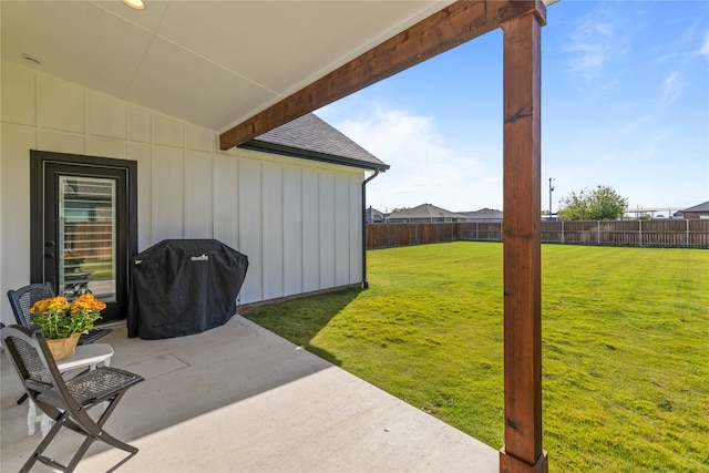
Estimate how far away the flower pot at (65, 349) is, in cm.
202.9
